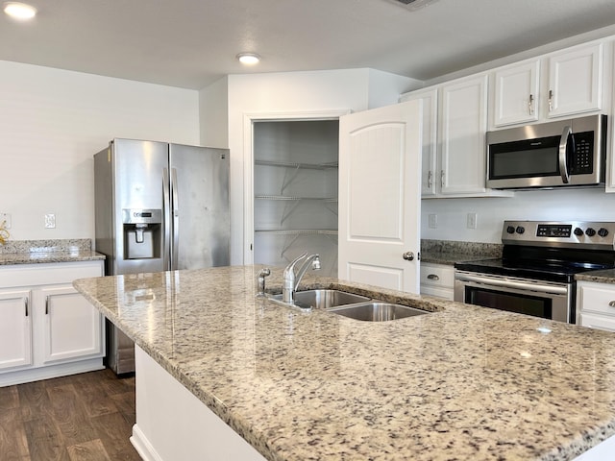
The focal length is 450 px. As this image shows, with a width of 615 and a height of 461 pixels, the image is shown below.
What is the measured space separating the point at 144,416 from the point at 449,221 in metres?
2.77

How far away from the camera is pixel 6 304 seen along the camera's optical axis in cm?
304

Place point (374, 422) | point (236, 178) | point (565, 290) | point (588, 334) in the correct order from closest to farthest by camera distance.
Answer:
point (374, 422)
point (588, 334)
point (565, 290)
point (236, 178)

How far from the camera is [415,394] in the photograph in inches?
30.4

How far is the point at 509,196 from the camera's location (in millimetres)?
3164

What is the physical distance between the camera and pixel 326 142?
16.2 ft

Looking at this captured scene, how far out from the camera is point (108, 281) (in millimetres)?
1983

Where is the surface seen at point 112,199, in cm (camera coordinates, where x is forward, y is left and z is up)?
(322, 139, 22)

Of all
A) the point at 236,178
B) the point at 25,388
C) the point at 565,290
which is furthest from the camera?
the point at 236,178

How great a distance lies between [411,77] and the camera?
383cm

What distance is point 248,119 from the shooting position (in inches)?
147

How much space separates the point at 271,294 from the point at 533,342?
39.4 inches

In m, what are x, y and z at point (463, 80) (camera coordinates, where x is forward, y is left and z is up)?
(3.18, -1.10, 1.06)

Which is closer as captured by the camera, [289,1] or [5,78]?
[289,1]

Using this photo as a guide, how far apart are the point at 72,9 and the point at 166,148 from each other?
1077 mm

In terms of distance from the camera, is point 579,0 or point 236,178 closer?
point 579,0

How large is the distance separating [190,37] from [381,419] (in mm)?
2882

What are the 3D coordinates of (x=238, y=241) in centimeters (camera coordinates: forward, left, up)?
(379, 58, -9)

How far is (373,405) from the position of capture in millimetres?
724

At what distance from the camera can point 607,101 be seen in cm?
248

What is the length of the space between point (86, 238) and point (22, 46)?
1.51 m

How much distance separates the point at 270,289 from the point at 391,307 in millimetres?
500
